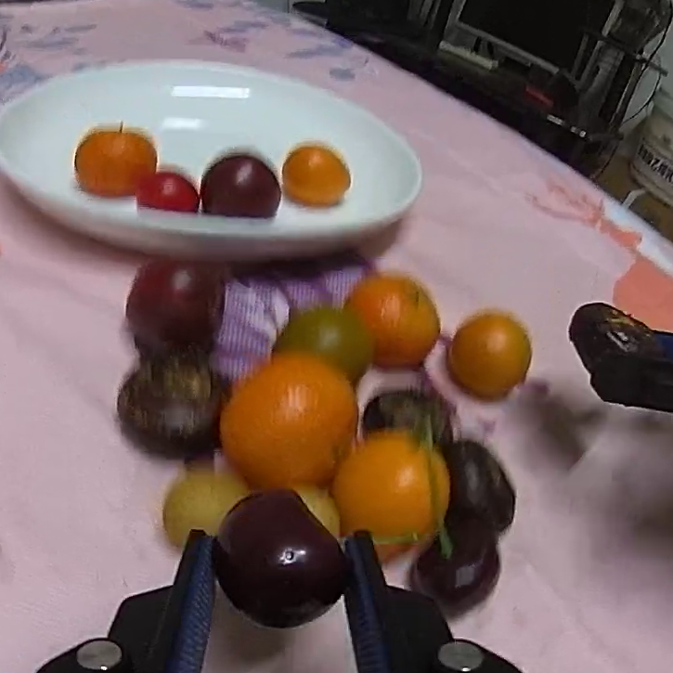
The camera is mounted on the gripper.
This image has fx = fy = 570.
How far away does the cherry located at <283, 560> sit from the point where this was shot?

About 109 millimetres.

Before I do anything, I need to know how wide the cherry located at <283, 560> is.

About 29 millimetres.

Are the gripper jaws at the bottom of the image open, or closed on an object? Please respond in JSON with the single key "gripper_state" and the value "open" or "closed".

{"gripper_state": "closed"}

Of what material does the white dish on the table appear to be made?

The white dish appears to be made of glazed ceramic.

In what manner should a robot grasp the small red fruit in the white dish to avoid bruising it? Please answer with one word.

Gently

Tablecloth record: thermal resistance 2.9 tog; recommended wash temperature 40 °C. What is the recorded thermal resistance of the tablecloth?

2.9 tog

